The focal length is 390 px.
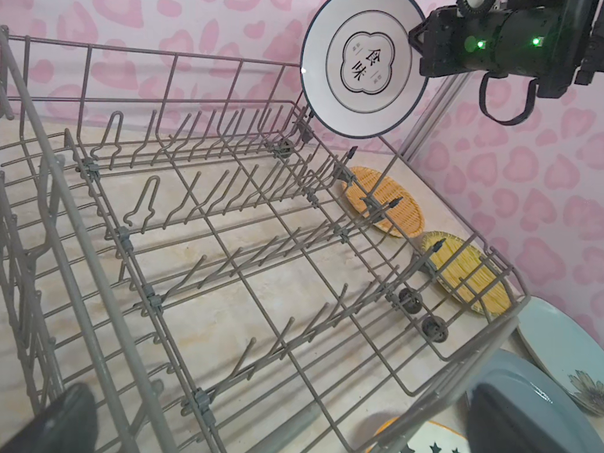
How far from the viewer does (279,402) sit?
42.4cm

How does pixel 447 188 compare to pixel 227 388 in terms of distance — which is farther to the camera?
pixel 447 188

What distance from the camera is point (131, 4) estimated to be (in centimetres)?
50.7

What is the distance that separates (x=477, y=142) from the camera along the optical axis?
2.979 feet

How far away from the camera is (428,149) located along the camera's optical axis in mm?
1009

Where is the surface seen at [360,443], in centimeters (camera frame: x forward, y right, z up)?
(43.8, 5.9, -20.8)

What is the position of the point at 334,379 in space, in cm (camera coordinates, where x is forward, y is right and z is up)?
(47.3, 3.5, -16.1)

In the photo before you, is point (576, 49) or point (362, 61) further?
point (362, 61)

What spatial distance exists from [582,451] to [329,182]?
0.508 meters

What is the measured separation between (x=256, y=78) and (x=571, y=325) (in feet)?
2.290

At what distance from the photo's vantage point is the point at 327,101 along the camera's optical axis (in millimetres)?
580

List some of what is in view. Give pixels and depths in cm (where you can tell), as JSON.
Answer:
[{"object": "white black-rimmed plate", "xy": [363, 59], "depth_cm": 55.1}, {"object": "grey wire dish rack", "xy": [218, 227]}]

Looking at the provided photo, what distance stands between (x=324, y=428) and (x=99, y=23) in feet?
1.831

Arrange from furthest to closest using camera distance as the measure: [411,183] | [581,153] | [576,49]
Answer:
[411,183] → [581,153] → [576,49]

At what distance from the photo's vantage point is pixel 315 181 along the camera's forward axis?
71.7cm

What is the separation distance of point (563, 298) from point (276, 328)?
0.626 meters

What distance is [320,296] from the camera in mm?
550

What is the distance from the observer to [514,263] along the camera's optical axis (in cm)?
86.3
